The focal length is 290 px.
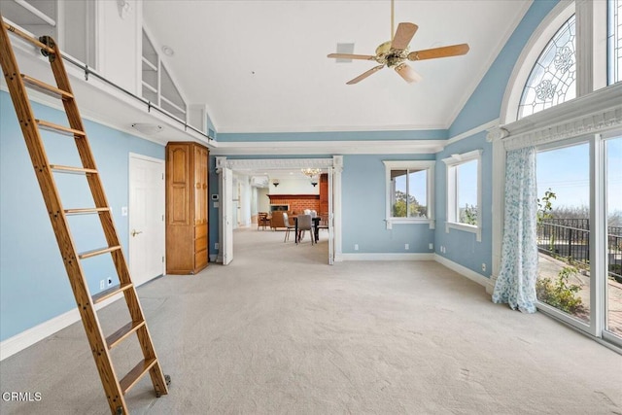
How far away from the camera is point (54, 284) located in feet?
9.89

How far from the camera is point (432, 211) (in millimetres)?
6156

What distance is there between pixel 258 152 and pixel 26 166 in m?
3.88

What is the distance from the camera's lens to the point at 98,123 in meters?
3.64

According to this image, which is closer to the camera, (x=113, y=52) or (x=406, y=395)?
(x=406, y=395)

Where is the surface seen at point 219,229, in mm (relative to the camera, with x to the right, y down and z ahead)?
(-2000, 487, 6250)

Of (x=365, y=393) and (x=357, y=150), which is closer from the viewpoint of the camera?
(x=365, y=393)

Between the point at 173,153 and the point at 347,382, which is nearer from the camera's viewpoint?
the point at 347,382

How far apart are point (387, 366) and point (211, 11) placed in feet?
15.0

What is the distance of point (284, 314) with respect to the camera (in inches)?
135

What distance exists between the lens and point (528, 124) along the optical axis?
334cm

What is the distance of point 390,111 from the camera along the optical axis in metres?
5.46

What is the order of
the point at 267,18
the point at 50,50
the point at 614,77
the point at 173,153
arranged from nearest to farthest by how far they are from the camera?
1. the point at 50,50
2. the point at 614,77
3. the point at 267,18
4. the point at 173,153

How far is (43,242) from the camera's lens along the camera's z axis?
290cm

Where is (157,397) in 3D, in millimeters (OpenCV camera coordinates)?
(-1059, 1318, 1985)

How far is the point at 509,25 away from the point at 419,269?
13.0 ft

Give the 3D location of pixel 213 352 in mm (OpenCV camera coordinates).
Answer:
(-877, 1300, 2576)

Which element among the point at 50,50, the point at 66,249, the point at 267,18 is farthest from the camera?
the point at 267,18

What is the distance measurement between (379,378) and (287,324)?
1.24m

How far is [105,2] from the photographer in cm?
282

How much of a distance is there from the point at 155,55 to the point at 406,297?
5.13 meters

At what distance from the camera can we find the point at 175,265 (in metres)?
5.26

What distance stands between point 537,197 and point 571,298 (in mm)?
1181
